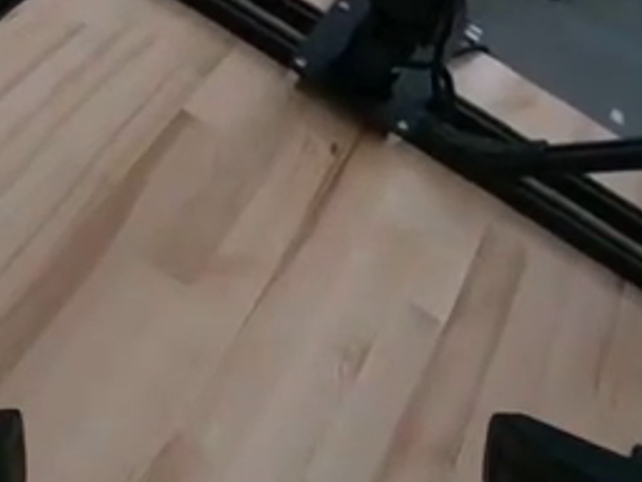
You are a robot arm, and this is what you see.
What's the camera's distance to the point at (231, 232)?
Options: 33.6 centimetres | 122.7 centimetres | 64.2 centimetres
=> 64.2 centimetres
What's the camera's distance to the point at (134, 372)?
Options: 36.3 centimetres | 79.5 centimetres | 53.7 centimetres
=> 53.7 centimetres
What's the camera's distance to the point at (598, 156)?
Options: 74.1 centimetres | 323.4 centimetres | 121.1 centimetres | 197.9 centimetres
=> 74.1 centimetres
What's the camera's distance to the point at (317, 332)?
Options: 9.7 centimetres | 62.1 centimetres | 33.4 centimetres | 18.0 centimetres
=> 62.1 centimetres
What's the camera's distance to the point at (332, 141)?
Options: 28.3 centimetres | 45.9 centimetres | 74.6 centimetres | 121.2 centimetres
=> 74.6 centimetres
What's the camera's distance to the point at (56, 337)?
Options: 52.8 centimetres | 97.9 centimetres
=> 52.8 centimetres
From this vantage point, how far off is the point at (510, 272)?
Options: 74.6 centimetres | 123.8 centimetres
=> 74.6 centimetres
